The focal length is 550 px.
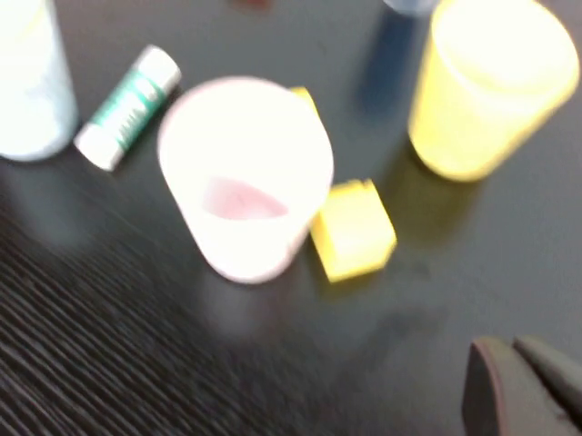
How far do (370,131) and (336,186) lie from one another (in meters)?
0.054

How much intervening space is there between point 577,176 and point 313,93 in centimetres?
19.5

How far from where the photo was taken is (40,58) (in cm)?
29.2

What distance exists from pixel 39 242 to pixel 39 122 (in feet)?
0.236

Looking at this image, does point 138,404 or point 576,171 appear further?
point 576,171

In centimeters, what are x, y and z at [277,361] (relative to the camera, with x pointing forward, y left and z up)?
(31.2, 0.3, -7.8)

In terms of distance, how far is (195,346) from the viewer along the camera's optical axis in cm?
31.2

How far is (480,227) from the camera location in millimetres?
362

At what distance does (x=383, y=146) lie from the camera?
38.4cm

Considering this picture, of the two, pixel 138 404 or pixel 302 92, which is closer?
pixel 138 404

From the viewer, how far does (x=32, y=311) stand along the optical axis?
31.4 cm

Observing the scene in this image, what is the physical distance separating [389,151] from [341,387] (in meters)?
0.166

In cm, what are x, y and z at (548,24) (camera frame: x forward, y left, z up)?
(31.7, -15.2, 11.5)

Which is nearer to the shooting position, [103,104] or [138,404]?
[138,404]

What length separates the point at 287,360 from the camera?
12.33 inches

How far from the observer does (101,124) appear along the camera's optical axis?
0.345 metres

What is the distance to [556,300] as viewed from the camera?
344 mm

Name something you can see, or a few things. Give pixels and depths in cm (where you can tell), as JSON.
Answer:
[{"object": "pink cup", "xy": [244, 186], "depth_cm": 33.9}, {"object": "yellow cup", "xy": [486, 86]}]
